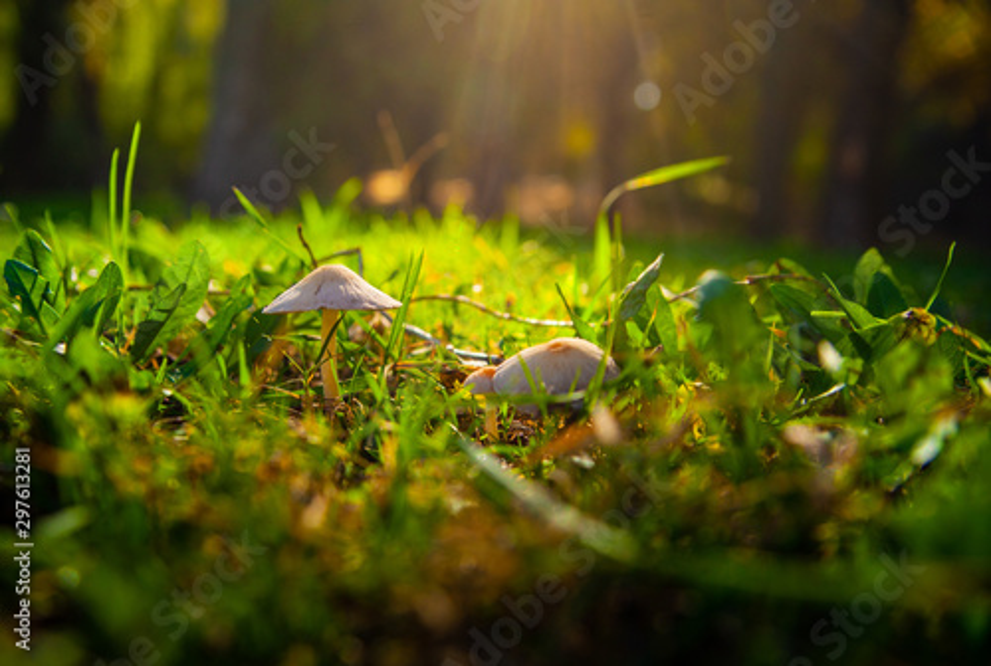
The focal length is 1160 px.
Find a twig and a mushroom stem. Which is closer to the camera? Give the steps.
Twig: pixel (494, 312), depth ≈ 37.3 cm
Mushroom stem: pixel (330, 359), depth ≈ 32.3 cm
Compare the depths: 32.3 < 37.3
Answer: mushroom stem
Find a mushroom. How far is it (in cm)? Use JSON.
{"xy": [544, 369], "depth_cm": 30.0}
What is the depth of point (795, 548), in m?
0.244
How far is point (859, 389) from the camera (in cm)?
31.4
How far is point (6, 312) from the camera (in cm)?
34.8
